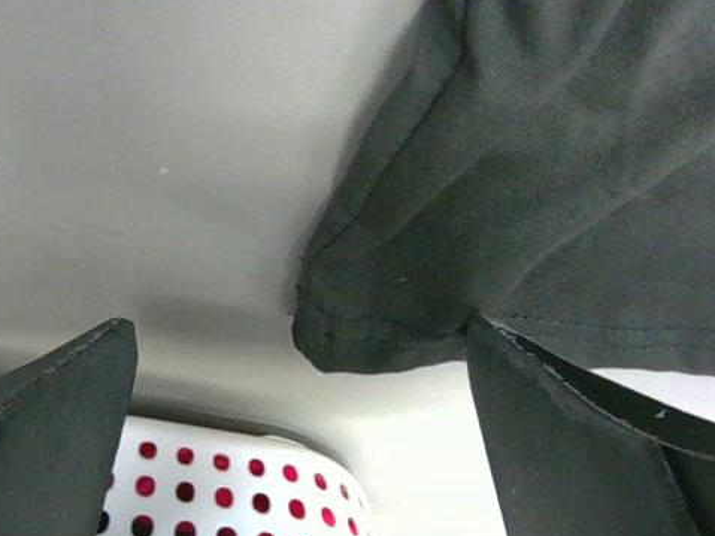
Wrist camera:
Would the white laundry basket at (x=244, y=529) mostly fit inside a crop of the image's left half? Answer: yes
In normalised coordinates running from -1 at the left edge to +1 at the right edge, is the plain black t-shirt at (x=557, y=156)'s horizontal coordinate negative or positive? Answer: positive
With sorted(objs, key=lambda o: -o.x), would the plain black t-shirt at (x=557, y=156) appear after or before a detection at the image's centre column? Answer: before
